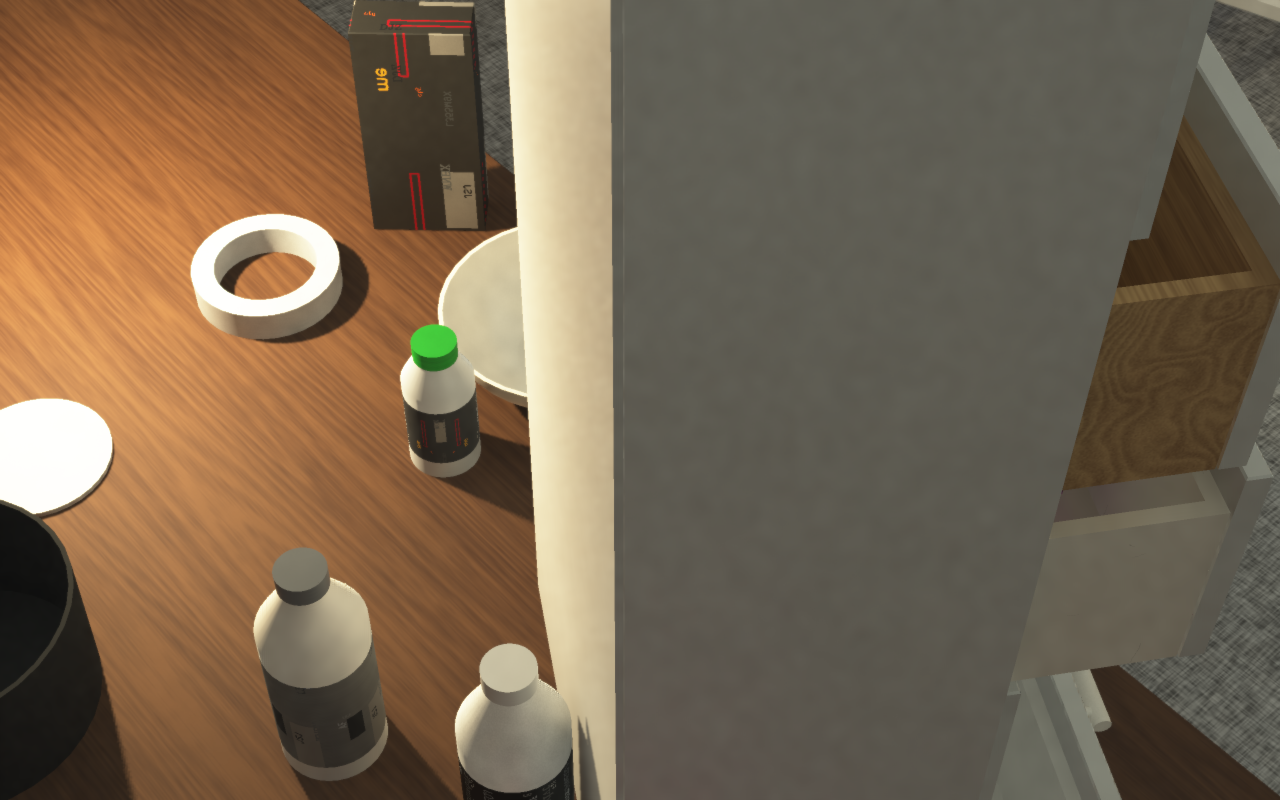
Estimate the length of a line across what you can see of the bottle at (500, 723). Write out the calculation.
True span ≈ 6.1 cm
Endpoints: (455, 725), (570, 720)
Span in pixels = √((570 - 455)² + (725 - 720)²) = 115 px
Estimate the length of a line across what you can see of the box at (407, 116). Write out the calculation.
True span ≈ 9.0 cm
Endpoints: (359, 120), (482, 111)
Span in pixels = √((482 - 359)² + (120 - 111)²) = 123 px
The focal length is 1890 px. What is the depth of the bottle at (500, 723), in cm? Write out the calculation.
Depth = focal length · true span / span in pixels = 1890 · 6.1 / 115 = 100.3 cm
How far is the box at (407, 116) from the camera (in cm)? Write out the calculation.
Depth = focal length · true span / span in pixels = 1890 · 9.0 / 123 = 138.3 cm
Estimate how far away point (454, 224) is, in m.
1.449
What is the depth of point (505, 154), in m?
2.757
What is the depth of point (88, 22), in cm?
162.8
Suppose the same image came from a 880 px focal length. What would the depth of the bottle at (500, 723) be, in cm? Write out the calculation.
Depth = focal length · true span / span in pixels = 880 · 6.1 / 115 = 46.7 cm
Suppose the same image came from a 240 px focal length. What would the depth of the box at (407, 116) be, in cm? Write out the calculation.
Depth = focal length · true span / span in pixels = 240 · 9.0 / 123 = 17.6 cm
